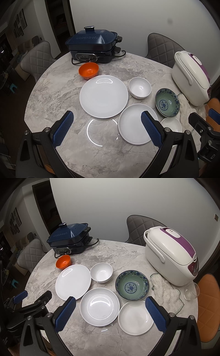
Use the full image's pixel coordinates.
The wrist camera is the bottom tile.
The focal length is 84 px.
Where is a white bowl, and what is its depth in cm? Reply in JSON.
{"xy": [102, 274], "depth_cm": 43.3}
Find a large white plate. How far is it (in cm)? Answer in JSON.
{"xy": [73, 281], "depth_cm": 41.9}
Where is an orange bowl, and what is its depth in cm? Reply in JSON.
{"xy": [63, 261], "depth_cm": 49.0}
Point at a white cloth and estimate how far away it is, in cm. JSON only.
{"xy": [166, 293], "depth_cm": 31.3}
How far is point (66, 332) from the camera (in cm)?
26.9
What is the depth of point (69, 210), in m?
0.79
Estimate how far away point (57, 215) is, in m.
1.85
